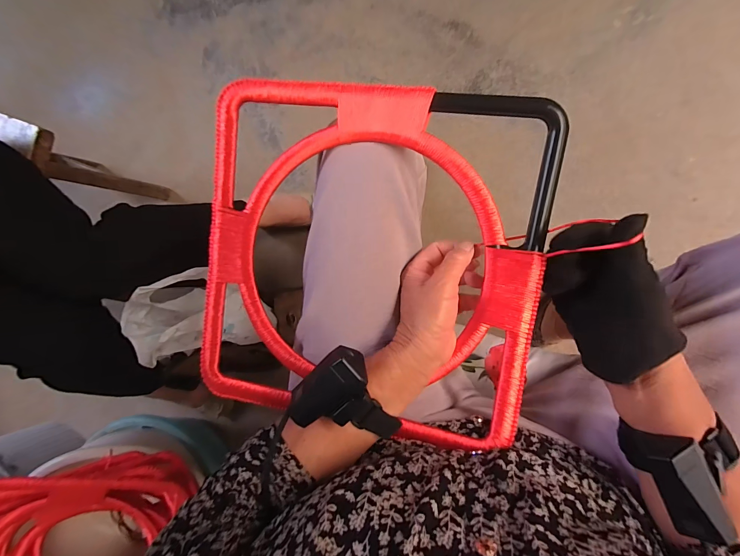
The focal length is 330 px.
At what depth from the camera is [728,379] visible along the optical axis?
0.300 metres

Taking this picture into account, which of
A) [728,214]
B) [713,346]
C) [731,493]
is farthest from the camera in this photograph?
[728,214]

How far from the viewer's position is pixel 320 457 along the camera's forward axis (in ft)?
0.934

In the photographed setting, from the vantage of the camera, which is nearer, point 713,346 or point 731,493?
point 731,493

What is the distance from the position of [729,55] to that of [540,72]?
0.443 metres

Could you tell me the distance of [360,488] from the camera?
23.8 centimetres

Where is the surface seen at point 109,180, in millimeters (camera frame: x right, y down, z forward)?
(-633, -237, 800)

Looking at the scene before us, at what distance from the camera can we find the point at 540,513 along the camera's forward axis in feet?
0.721

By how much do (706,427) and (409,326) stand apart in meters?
0.240

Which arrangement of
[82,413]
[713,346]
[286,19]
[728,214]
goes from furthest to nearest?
[82,413] → [286,19] → [728,214] → [713,346]

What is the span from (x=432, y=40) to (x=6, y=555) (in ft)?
4.520

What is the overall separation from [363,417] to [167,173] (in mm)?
1117

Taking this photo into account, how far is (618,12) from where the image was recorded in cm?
81.5

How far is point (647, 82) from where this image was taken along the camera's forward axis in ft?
2.591

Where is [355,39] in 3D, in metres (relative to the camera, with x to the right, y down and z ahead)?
(-0.038, -0.630, 0.872)

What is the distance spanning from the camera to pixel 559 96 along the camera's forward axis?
30.30 inches

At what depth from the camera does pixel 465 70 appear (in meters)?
0.811

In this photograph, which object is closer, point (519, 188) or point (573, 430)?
point (573, 430)

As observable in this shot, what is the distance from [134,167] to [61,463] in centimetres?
86.8

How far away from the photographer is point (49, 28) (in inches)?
40.11

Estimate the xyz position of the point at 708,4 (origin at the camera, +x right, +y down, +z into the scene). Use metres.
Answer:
(0.808, -0.653, 0.786)

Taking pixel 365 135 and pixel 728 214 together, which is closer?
pixel 365 135

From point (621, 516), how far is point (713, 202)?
0.854 meters
